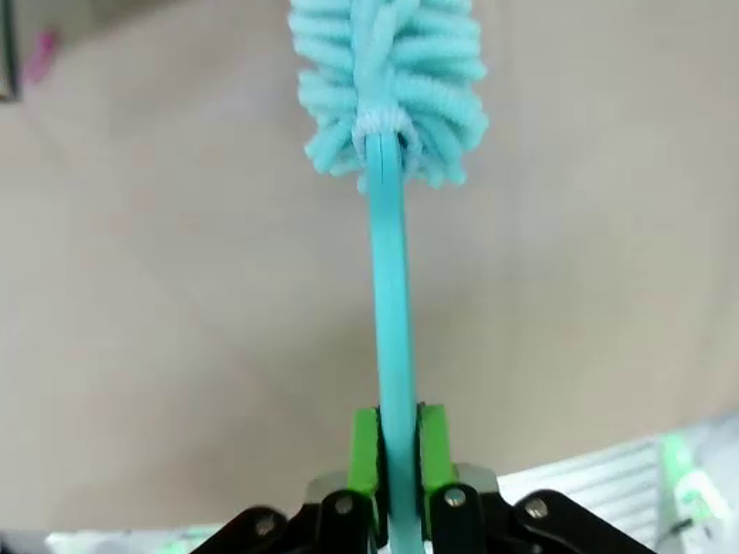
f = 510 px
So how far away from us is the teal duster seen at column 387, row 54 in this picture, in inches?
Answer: 5.1 in
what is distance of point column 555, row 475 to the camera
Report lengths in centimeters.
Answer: 52.4 cm
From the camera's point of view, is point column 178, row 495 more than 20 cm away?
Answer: yes
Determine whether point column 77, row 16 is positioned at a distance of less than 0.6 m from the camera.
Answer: yes
